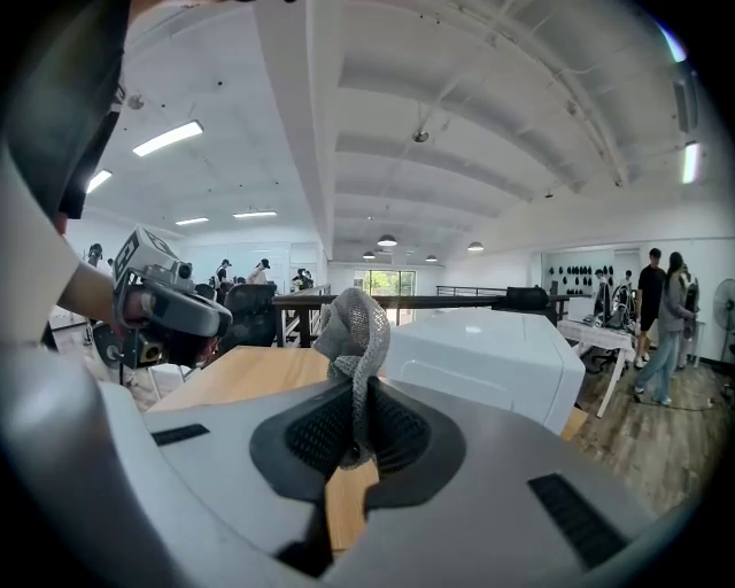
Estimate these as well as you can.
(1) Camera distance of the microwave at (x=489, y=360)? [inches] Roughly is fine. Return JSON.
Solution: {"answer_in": 8}
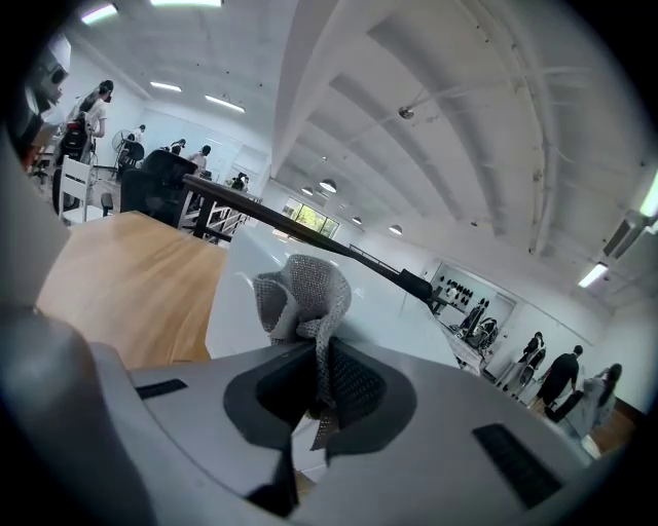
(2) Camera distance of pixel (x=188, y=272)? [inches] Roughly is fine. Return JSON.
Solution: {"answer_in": 16}
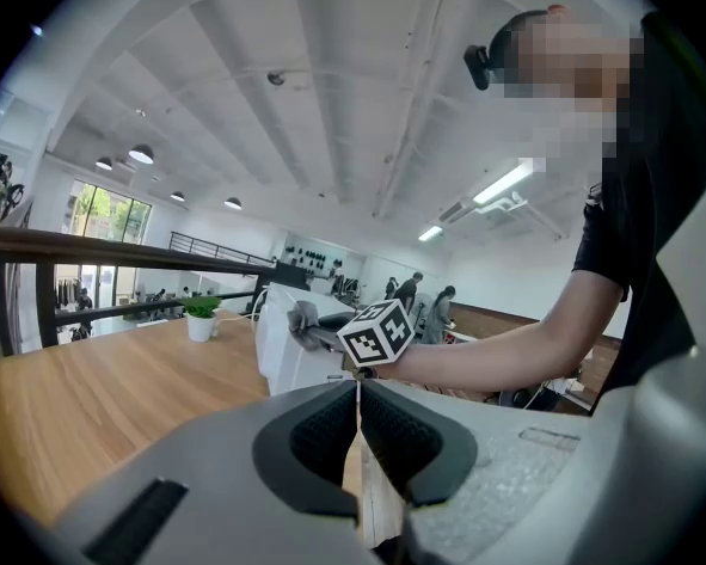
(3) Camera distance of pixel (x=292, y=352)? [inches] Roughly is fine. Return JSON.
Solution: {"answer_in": 14}
